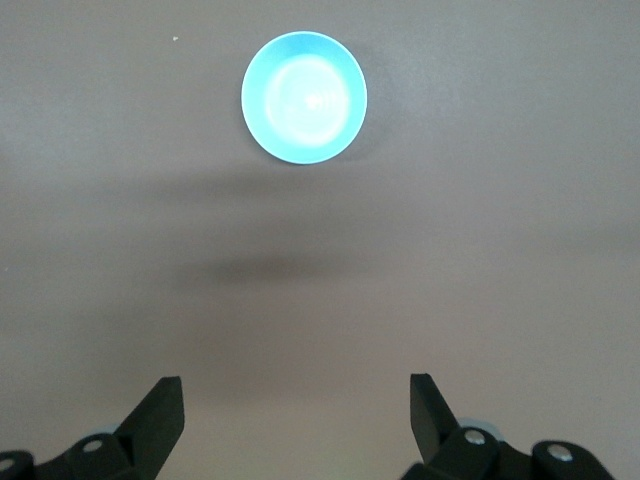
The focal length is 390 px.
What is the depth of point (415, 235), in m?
0.452
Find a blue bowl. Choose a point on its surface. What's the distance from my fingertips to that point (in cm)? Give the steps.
Where the fingertips would meet: at (297, 382), depth: about 16.4 cm
Blue bowl: at (304, 97), depth: about 41.0 cm
Ahead = object depth - fingertip depth = 41.0 - 16.4 = 24.6 cm
Right of the fingertips: about -0.8 cm
Down from the fingertips: about -21.3 cm
Distance = sqrt(ahead^2 + right^2 + down^2) = sqrt(24.6^2 + (-0.8)^2 + (-21.3)^2) = 32.5 cm
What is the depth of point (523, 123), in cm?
41.5
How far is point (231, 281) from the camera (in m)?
0.472
